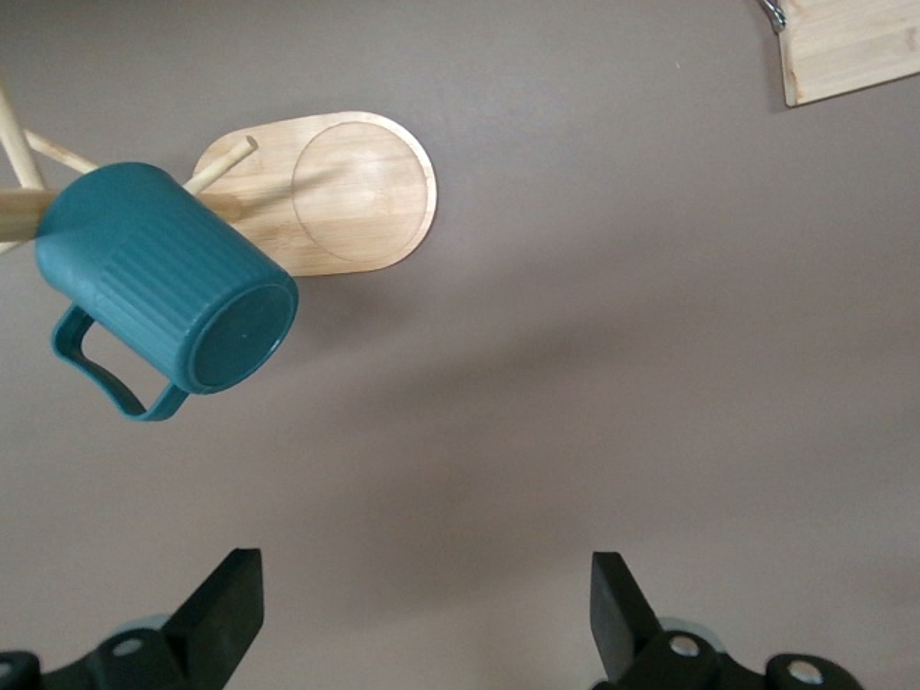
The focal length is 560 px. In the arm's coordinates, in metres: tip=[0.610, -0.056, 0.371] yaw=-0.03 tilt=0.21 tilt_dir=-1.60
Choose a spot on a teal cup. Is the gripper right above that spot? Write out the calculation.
Teal cup: at (148, 266)
Where the gripper would land: (452, 300)
Error right in the picture: about -0.136 m
Error up in the picture: about 0.073 m
Picture right, in the arm's axes = (cos(yaw), sin(yaw)) = (cos(-0.03), sin(-0.03)) = (1.000, -0.030)
Picture up, in the arm's axes = (-sin(yaw), cos(yaw)) = (0.030, 1.000)
Move = error right * picture right + error up * picture up = -0.136 * (1.000, -0.030) + 0.073 * (0.030, 1.000) = (-0.134, 0.077) m
Target = tip + move = (0.610, -0.056) + (-0.134, 0.077) = (0.476, 0.021) m
Length of the move = sqrt((-0.134)^2 + 0.077^2) = 0.155 m
Lined up (within 0.02 m)? 0.155 >= 0.02, so no
